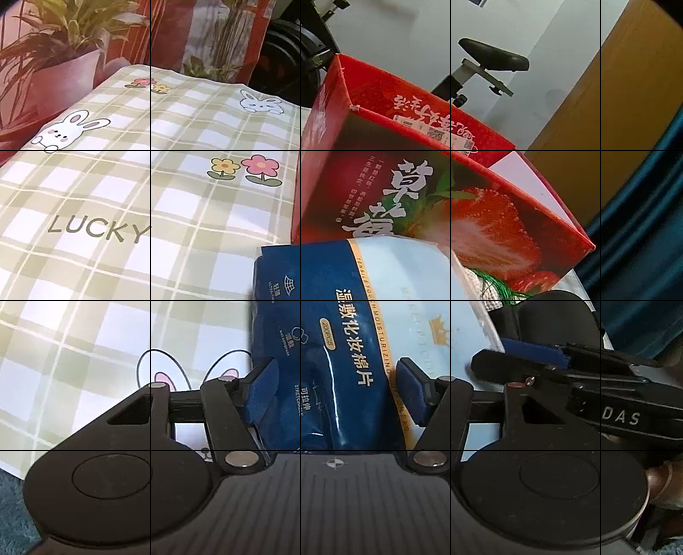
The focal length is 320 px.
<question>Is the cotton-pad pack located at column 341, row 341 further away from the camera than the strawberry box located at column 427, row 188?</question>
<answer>Nope.</answer>
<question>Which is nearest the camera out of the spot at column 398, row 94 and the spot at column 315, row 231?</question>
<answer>spot at column 315, row 231</answer>
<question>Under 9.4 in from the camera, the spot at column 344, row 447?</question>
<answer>Yep.</answer>
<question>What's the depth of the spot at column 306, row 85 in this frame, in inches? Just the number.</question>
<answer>37.9</answer>
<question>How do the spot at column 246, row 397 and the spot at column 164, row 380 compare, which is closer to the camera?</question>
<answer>spot at column 246, row 397</answer>
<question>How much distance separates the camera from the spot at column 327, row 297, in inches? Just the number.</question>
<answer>6.8</answer>
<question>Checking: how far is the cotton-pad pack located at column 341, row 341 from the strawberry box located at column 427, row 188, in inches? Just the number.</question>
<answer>5.3</answer>
